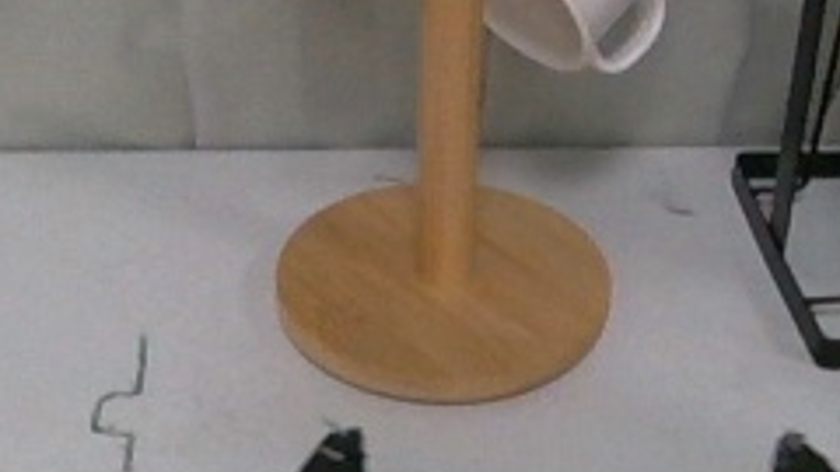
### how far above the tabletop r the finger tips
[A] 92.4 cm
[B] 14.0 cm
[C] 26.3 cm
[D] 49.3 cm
[C]

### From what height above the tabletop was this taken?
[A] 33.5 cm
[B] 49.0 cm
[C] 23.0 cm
[A]

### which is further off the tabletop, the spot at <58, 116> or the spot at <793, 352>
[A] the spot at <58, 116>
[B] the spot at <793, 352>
[A]

